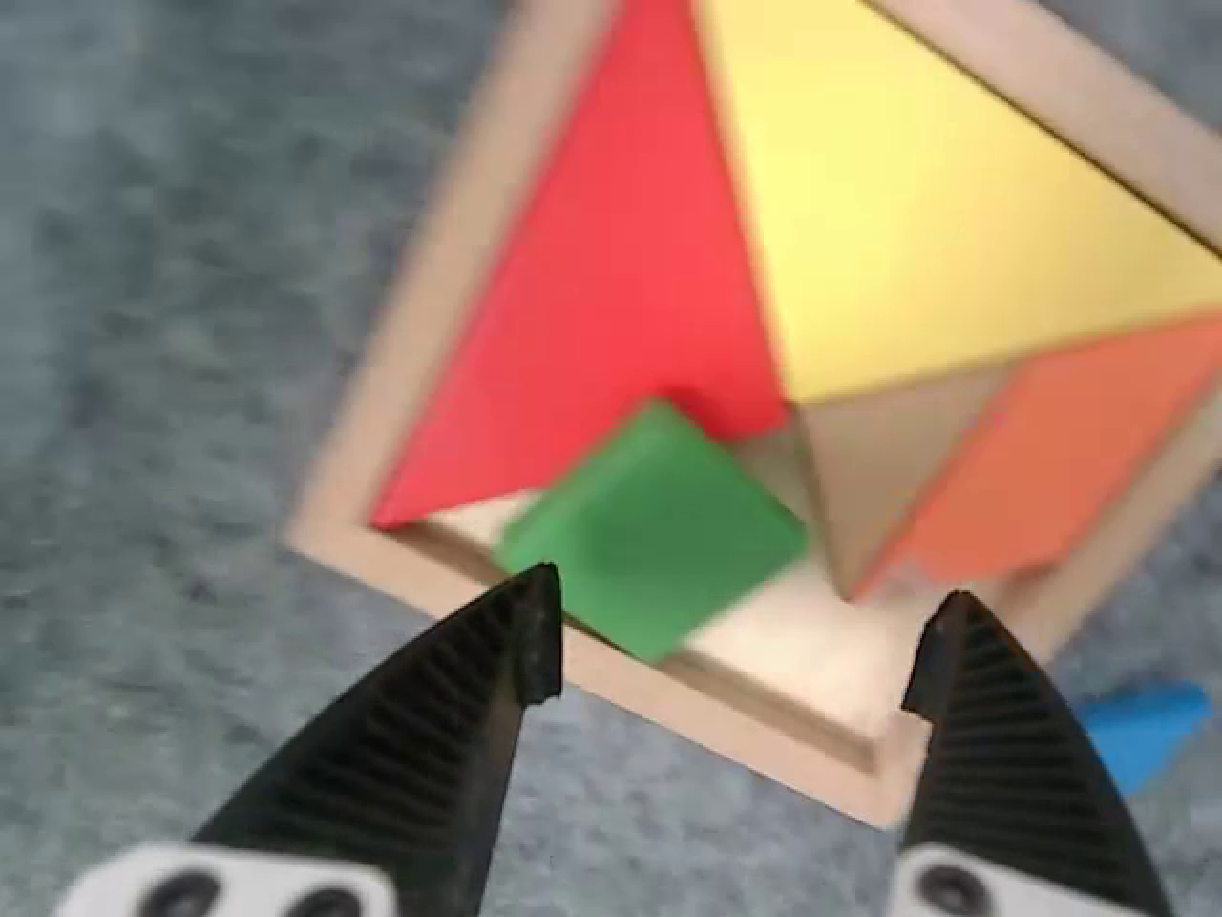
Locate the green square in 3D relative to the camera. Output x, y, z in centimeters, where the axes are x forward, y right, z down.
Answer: 14.2, 0.9, 1.3
